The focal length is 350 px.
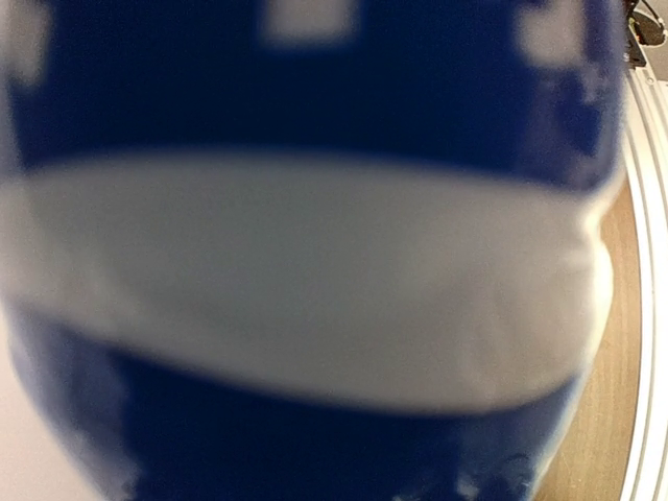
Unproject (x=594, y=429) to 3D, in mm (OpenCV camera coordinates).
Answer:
(251, 168, 261)

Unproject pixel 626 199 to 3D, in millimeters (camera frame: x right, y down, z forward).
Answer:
(319, -69, 301)

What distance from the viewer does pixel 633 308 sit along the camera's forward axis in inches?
10.83

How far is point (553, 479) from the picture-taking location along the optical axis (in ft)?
0.860

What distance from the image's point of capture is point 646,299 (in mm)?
270

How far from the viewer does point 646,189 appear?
0.293m

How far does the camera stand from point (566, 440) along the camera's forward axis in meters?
0.269

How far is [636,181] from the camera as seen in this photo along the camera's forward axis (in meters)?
0.300

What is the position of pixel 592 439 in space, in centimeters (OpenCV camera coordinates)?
(24.9, 17.8, 25.8)

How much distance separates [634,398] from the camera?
25.1cm

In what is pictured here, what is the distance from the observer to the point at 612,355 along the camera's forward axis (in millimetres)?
274

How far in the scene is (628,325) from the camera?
0.273 m
